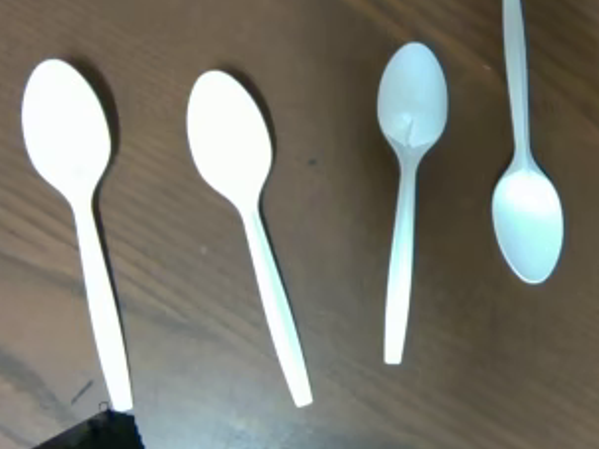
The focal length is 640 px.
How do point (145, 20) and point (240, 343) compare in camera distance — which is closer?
point (240, 343)

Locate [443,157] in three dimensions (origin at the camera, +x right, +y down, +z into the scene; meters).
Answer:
(0.077, -0.036, 0.333)

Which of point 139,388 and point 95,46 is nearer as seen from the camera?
point 139,388

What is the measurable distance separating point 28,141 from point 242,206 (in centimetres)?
10.5

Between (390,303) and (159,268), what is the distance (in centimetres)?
11.5

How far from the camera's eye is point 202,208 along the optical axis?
336mm

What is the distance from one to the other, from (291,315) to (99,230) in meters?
0.10

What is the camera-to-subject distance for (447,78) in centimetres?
33.8

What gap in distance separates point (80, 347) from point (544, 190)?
242 mm

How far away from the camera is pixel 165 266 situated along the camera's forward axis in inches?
13.14

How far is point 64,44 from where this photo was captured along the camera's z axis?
0.35 m

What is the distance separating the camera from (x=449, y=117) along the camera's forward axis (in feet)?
1.10

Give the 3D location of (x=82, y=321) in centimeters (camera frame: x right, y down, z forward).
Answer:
(-10.1, 4.6, 33.2)

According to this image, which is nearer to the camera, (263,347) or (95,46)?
(263,347)

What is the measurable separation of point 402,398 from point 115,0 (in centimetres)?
25.0

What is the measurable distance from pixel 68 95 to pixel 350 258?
0.518 feet

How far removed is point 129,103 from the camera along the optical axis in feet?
1.13

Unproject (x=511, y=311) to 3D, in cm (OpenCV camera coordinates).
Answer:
(11.0, 4.5, 32.2)

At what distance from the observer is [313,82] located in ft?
1.12

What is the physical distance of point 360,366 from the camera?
1.060ft

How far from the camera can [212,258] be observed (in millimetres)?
333
